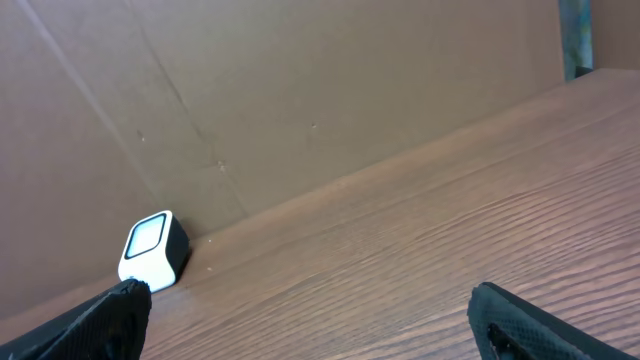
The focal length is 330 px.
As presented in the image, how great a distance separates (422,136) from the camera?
63.6 cm

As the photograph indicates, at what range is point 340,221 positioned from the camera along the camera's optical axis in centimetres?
50.8

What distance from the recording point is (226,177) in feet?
2.08

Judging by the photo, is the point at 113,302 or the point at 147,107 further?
the point at 147,107

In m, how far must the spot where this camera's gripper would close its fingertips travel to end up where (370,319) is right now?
0.26

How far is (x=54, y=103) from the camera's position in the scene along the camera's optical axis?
55.7 cm

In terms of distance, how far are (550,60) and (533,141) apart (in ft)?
0.76

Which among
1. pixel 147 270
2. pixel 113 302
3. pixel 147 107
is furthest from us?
pixel 147 107

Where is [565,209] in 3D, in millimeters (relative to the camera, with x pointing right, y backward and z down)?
(268, -346, 33)

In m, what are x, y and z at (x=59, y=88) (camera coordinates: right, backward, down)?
(-0.440, -0.548, -0.154)

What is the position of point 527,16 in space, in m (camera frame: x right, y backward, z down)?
(0.373, -0.570, -0.288)

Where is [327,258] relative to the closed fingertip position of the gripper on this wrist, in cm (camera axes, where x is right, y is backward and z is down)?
(1.4, -34.4, 7.3)

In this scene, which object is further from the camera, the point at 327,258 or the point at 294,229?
the point at 294,229

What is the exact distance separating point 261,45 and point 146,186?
347mm

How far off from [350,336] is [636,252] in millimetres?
259

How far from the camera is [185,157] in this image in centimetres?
61.3

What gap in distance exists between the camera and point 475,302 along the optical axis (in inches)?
3.64

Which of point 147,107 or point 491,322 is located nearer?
point 491,322

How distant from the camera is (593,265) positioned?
279 millimetres

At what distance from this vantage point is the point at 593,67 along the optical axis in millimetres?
622

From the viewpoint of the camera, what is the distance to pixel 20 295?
694 mm

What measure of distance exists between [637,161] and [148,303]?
497 mm

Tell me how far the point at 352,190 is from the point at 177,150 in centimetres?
33.4

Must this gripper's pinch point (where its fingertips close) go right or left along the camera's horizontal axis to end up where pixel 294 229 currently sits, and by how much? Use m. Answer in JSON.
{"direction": "left", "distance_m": 0.038}

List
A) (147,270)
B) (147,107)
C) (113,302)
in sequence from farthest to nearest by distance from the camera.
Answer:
(147,107), (147,270), (113,302)

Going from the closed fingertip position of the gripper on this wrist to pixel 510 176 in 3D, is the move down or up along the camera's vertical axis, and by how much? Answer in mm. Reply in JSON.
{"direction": "up", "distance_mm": 38}

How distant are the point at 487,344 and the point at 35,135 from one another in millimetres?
744
